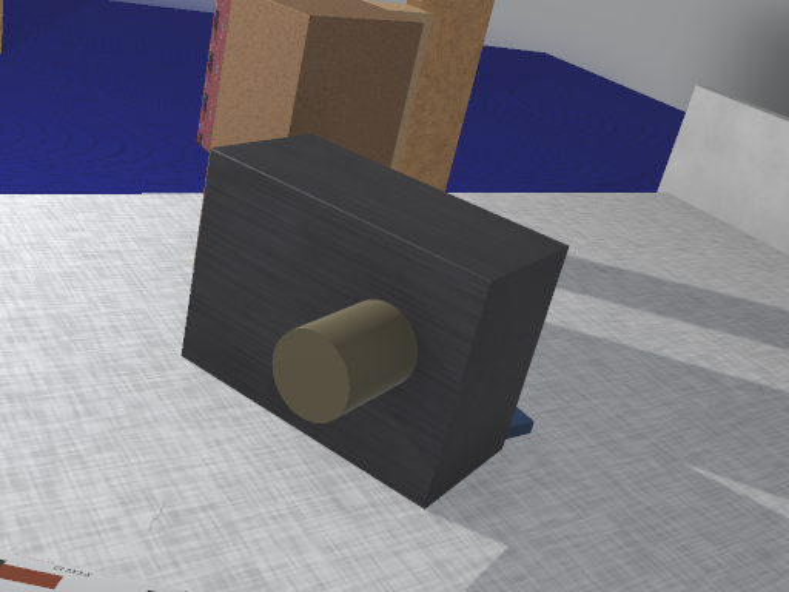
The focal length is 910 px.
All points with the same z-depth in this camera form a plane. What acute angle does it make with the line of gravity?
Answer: Approx. 24°
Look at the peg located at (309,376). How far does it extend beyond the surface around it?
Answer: Approx. 0.04 m
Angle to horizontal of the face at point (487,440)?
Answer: Approx. 90°
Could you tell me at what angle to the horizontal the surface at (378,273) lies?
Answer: Approx. 90°
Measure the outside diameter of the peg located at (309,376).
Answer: Approx. 0.04 m
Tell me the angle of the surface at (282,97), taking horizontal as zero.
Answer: Approx. 90°
